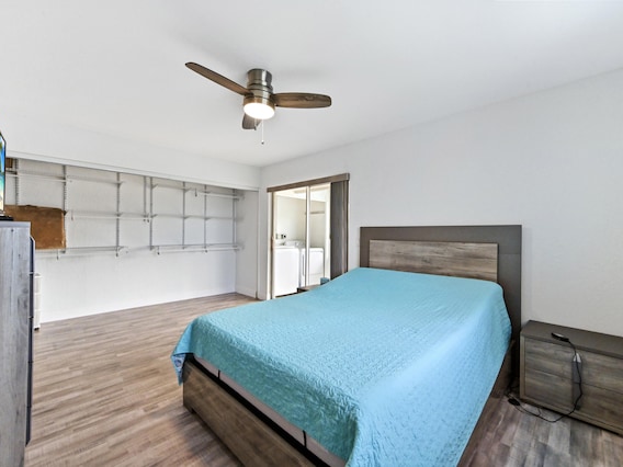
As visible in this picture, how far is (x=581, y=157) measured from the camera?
201 cm

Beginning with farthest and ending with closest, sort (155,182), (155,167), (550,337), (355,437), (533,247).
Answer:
(155,182), (155,167), (533,247), (550,337), (355,437)

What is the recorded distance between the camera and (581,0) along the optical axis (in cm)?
134

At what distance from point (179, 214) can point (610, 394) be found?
5.65 m

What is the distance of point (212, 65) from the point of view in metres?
2.04

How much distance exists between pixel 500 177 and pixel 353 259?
6.08 ft

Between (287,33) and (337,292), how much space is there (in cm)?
213

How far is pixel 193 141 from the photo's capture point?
3808 millimetres

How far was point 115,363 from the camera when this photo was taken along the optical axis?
8.88 feet

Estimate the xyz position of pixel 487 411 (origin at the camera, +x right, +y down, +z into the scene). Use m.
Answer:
(1.25, 1.26, 1.87)

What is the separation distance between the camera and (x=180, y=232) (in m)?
5.10

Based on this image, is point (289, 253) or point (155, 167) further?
point (289, 253)

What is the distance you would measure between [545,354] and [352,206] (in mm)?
2393

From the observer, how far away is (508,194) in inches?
93.1

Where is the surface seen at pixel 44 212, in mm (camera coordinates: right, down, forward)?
(-3489, -282, 3772)

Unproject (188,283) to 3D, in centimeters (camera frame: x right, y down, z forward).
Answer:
(-227, 93, 521)

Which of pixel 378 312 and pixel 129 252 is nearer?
pixel 378 312

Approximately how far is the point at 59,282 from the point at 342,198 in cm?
411

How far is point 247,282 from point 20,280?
447cm

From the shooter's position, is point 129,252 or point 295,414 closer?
point 295,414

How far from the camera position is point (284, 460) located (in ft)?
4.01

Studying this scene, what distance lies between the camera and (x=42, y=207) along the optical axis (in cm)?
377

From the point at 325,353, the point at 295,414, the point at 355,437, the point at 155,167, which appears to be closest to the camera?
the point at 355,437
